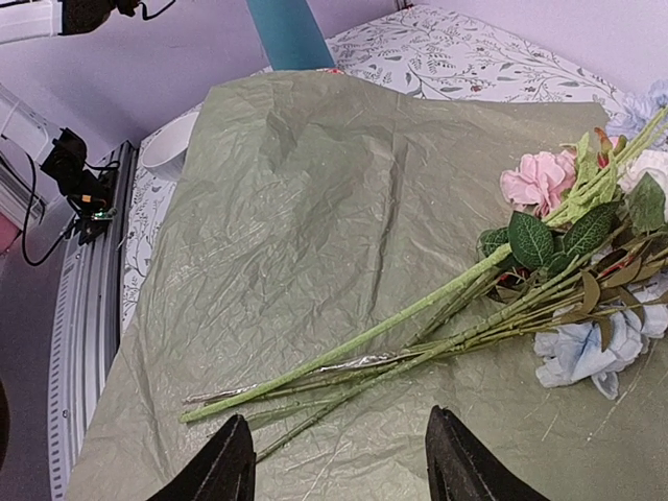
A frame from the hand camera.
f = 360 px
Q1. If the image is split into two equal columns numbered 0 and 1 from the right, which holds the pink bloom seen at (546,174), column 0 or column 1?
A1. Column 0

Q2. In photo terms, if a rope tied to the pink bloom is pulled rightwards, does the pink bloom move away from the centre or toward the centre?
A2. Away from the centre

